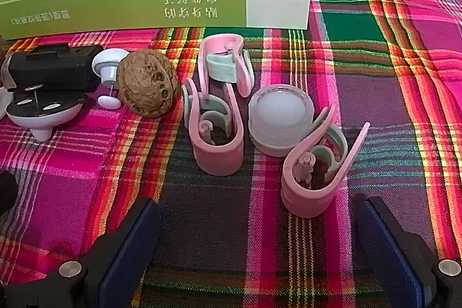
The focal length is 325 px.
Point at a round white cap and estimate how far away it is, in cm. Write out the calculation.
Position in the image: (282, 116)
Edge pixels: (281, 84), (281, 156)
Size in the image = 156 - 84 = 72 px
Physical size ~ 3.1 cm
Depth = focal length * physical size / size in the image = 325 * 3.1 / 72 = 14.0 cm
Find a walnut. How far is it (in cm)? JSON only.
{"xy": [149, 83], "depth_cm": 13.4}
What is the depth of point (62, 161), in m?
0.134
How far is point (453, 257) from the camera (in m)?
0.104
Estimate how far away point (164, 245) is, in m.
0.111
